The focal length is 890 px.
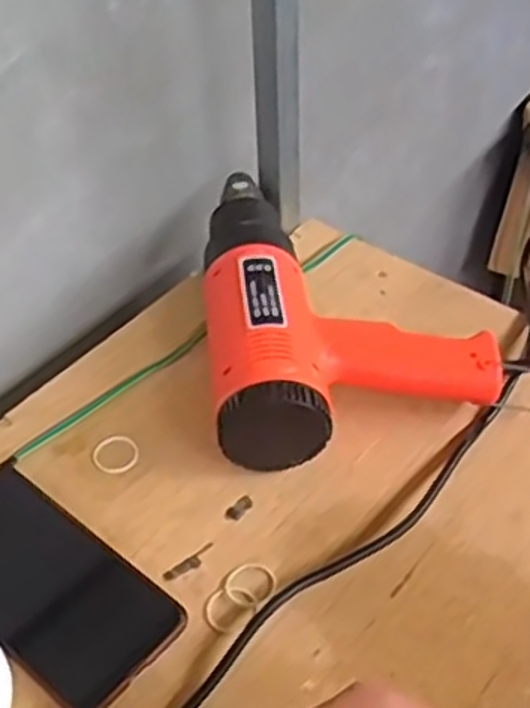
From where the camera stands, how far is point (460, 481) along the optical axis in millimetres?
558

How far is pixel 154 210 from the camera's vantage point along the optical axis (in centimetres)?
77.1

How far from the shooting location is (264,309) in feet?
1.907

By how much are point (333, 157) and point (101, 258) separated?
0.373 meters

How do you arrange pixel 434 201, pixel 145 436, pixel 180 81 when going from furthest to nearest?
pixel 434 201, pixel 180 81, pixel 145 436

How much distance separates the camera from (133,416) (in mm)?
612

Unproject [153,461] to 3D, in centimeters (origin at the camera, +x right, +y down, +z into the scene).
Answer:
(-7.2, 7.0, 58.7)

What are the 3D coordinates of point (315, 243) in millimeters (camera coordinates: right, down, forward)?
(43, -94, 753)

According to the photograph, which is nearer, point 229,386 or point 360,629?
point 360,629

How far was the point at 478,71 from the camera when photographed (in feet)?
4.099

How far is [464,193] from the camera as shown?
4.452ft

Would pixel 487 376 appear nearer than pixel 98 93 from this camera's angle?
Yes

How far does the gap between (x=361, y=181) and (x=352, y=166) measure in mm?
32

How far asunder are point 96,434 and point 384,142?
635 mm

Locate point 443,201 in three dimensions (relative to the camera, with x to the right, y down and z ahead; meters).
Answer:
(0.261, -0.223, 1.283)

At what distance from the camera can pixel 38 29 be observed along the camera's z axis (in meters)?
0.599

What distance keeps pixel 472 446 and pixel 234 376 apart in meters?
0.165

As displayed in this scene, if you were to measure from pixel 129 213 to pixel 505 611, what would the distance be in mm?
436

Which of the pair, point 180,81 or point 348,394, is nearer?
point 348,394

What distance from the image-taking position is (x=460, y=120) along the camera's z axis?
4.118ft

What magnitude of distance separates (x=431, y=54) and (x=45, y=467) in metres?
0.787

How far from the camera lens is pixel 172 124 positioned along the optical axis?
753mm

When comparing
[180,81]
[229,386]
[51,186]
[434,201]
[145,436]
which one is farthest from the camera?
[434,201]
